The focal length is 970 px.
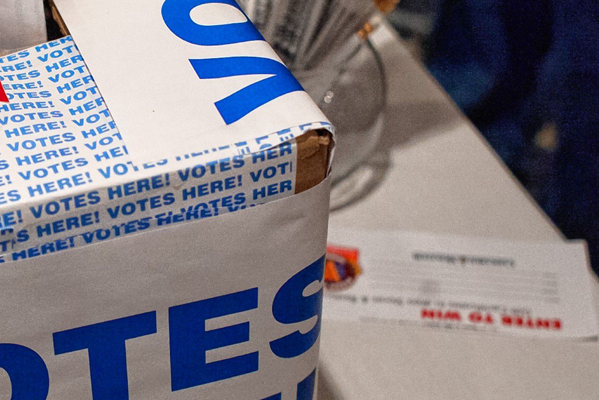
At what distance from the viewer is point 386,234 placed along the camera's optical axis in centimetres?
85

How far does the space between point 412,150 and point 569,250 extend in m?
0.18

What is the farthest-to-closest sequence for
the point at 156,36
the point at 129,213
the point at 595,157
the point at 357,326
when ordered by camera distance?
the point at 595,157, the point at 357,326, the point at 156,36, the point at 129,213

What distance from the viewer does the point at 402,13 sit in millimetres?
2208

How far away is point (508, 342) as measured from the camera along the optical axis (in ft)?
2.54

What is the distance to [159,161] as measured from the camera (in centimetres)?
42

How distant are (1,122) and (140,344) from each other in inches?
5.0

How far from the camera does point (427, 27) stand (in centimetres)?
215

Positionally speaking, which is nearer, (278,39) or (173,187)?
(173,187)

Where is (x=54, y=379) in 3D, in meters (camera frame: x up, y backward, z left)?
(-0.09, -0.46, 0.12)

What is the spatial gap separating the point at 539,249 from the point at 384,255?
0.13m

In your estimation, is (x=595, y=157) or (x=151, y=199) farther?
(x=595, y=157)

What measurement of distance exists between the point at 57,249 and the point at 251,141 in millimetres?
98

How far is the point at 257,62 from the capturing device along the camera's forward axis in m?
0.48

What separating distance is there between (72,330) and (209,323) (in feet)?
0.23

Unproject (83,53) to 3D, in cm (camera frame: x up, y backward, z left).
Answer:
(8, -49, 11)

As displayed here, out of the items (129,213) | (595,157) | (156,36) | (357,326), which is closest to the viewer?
(129,213)

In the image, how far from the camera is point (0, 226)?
0.39 m

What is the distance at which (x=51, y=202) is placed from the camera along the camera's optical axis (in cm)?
40

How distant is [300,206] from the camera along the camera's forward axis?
0.46m

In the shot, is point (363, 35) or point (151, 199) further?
point (363, 35)

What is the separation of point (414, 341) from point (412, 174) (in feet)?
0.67

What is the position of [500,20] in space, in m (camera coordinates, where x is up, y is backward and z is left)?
(0.26, -1.44, -0.29)
